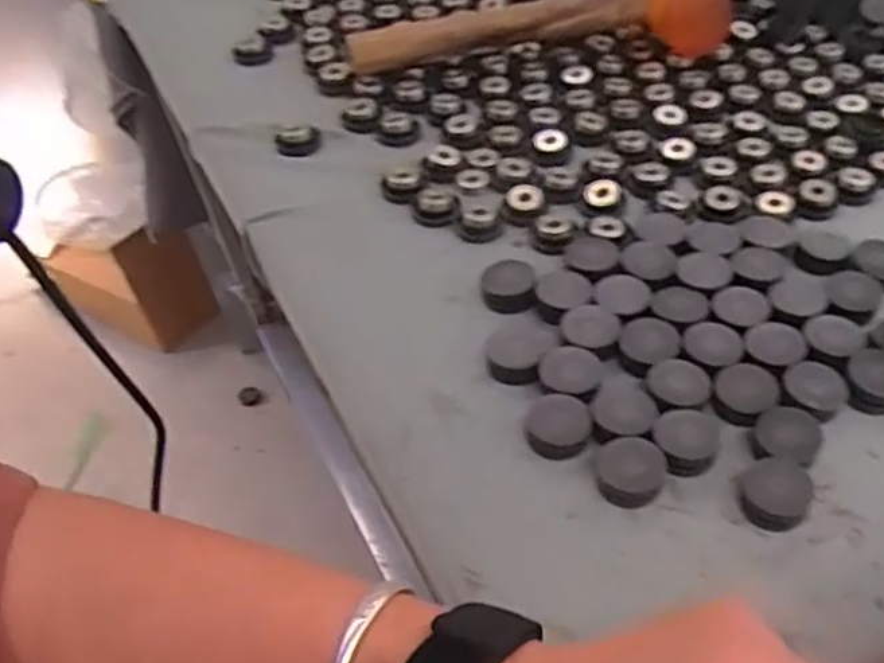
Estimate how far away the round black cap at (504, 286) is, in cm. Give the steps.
Edge pixels: (479, 282), (537, 282)
Physical size ≈ 3.4 cm
Size in pixels = 537 - 479 = 58 px
Focal length ≈ 780 px
Distance from the camera = focal length · physical size / size in pixels = 780 · 3.4 / 58 = 45.7 cm
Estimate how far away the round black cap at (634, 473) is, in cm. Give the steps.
Edge pixels: (592, 473), (667, 473)
Physical size ≈ 3.7 cm
Size in pixels = 667 - 592 = 75 px
Distance from the camera = focal length · physical size / size in pixels = 780 · 3.7 / 75 = 38.5 cm
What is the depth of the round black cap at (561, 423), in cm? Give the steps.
Edge pixels: (522, 426), (592, 426)
Physical size ≈ 3.6 cm
Size in pixels = 592 - 522 = 70 px
Distance from the camera = focal length · physical size / size in pixels = 780 · 3.6 / 70 = 40.1 cm
